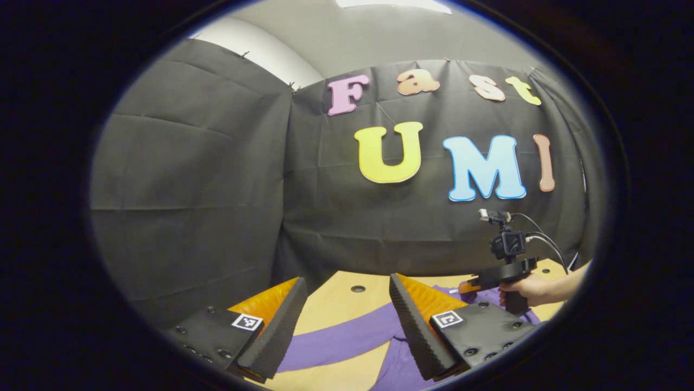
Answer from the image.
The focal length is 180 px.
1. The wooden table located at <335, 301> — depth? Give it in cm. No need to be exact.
51 cm
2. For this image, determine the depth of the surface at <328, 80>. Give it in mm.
1096 mm
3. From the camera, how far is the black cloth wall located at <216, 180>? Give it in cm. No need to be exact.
66 cm
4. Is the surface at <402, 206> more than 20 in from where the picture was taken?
yes
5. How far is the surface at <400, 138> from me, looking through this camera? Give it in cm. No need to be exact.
79 cm
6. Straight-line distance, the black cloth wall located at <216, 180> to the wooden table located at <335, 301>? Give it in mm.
795 mm
